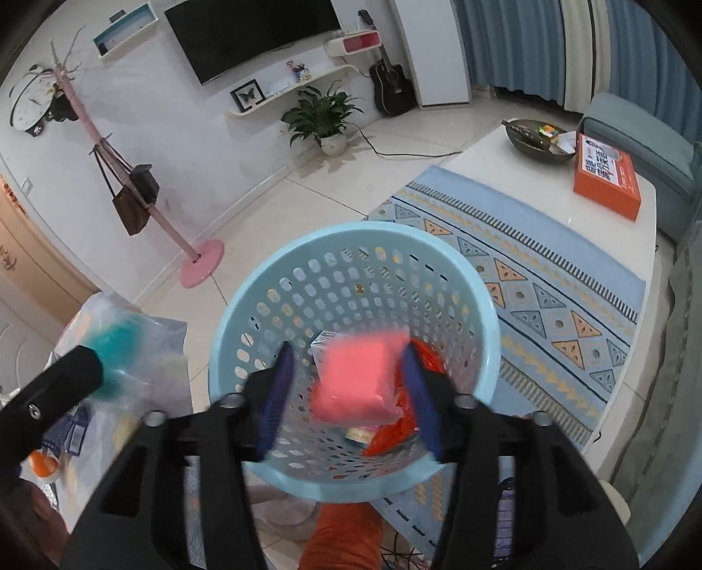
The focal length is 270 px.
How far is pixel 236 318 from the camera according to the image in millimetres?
273

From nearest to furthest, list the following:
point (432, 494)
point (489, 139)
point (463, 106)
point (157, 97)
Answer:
1. point (432, 494)
2. point (489, 139)
3. point (157, 97)
4. point (463, 106)

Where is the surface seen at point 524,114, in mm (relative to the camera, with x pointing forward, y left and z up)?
(1559, -1449, 1422)

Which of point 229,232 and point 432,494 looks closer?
point 432,494

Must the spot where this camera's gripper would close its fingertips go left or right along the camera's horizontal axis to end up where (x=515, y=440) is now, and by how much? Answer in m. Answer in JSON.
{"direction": "right", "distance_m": 0.048}

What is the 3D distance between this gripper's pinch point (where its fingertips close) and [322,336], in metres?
0.253

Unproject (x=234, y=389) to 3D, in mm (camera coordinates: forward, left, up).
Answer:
(240, 116, -105)

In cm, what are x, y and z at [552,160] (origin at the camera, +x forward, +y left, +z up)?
(57.9, -60.9, 37.5)

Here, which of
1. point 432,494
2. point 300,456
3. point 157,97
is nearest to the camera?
point 300,456

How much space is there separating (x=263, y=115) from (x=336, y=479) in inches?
73.90

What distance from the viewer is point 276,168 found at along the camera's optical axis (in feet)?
5.659

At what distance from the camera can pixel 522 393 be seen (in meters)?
0.343

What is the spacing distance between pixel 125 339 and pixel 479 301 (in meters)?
0.315

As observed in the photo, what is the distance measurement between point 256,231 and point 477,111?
1984 millimetres

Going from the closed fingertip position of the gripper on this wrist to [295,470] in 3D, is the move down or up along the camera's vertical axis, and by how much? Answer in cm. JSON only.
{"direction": "down", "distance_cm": 11.2}

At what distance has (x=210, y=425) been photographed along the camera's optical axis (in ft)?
0.200

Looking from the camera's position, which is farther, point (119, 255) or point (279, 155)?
point (279, 155)

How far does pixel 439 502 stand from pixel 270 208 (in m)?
1.668

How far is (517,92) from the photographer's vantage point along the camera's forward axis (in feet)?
5.408

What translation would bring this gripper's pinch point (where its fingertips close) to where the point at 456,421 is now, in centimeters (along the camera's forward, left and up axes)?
(-6.0, -3.1, -0.5)

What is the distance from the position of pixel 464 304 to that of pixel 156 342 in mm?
296

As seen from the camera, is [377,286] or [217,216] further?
[217,216]

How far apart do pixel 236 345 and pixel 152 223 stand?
160.8cm

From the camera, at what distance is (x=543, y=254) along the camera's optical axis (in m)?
0.464

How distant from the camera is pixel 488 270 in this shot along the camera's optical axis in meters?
0.488

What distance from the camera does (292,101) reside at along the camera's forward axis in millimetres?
1506

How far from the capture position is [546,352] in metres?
0.363
